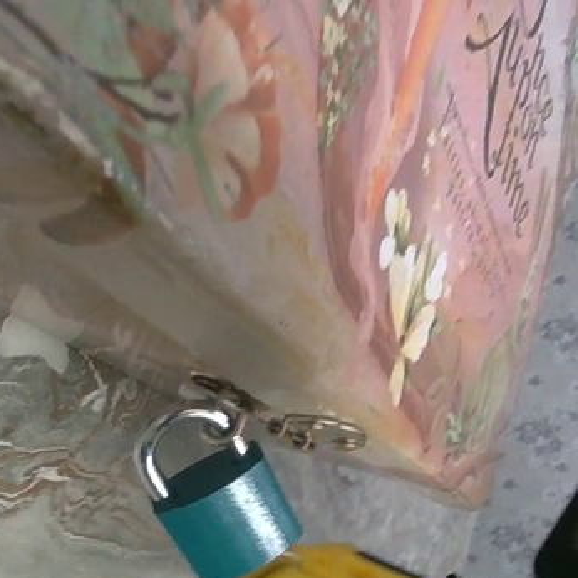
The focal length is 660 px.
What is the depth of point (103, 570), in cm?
18.9
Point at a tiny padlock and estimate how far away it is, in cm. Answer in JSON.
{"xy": [227, 513], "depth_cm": 13.1}
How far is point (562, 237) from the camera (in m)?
0.74
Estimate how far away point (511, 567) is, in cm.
69.1
